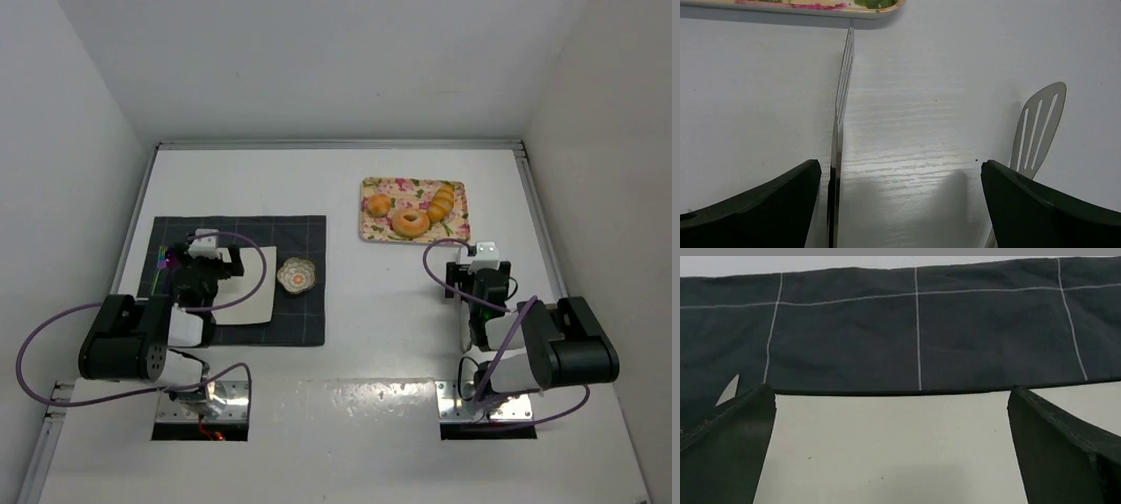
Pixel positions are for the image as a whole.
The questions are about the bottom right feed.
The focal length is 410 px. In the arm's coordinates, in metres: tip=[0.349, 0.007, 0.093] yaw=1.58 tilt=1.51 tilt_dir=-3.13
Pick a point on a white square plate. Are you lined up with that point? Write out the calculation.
White square plate: pixel (904, 482)
Where the gripper would land if lowered vertically: (902, 471)
Offset right in the image ≈ 0.001 m
Offset up in the image ≈ -0.005 m
Image right, in the arm's axes = (cos(yaw), sin(yaw)) = (cos(1.58), sin(1.58)) = (-0.009, 1.000)
Image up, in the arm's axes = (-sin(yaw), cos(yaw)) = (-1.000, -0.009)
Move = offset right × image right + offset up × image up = 0.001 × (-0.009, 1.000) + (-0.005) × (-1.000, -0.009) = (0.005, 0.001) m
Goal = tip + move = (0.349, 0.007) + (0.005, 0.001) = (0.354, 0.008) m
Length of the move = √(0.005² + 0.001²) = 0.005 m
Lined up (within 0.02 m)? 0.005 < 0.02, so yes
